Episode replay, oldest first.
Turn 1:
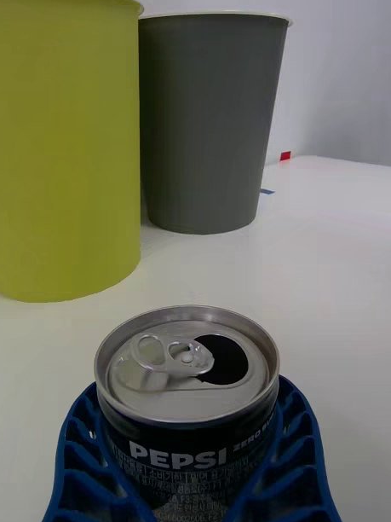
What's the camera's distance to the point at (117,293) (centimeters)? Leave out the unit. 31.7
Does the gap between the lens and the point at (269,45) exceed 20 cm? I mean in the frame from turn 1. yes
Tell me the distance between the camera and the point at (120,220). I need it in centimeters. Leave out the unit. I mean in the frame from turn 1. 31.0
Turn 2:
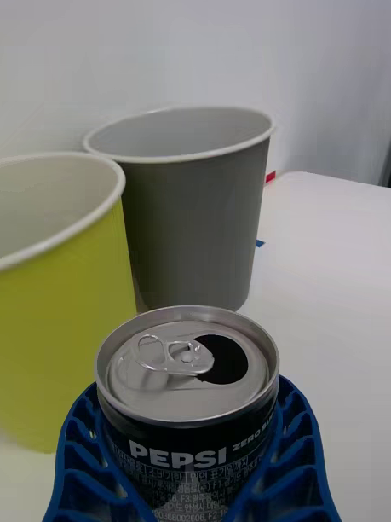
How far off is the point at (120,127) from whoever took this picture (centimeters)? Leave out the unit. 41.7
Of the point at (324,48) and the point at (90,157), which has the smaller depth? point at (90,157)
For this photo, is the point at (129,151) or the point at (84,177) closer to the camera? point at (84,177)
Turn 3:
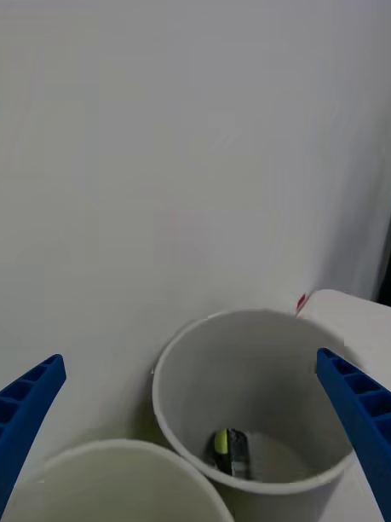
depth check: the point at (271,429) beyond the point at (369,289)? no
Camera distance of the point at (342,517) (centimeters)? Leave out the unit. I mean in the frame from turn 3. 40.5
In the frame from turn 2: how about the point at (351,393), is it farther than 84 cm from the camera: no
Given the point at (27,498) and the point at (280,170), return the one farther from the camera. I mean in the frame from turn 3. point at (280,170)
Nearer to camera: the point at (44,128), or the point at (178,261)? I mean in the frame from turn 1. point at (44,128)
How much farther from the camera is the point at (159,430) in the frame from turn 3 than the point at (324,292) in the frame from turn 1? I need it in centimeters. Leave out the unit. 9.0
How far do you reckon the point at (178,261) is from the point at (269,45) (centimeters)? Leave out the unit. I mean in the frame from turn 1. 24.0
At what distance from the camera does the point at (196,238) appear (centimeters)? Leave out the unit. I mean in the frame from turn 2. 34.6
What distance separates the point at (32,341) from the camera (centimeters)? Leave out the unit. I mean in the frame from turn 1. 25.8
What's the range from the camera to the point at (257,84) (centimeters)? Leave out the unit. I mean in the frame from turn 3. 38.1
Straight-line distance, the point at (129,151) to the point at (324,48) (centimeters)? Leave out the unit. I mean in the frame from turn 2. 59.8
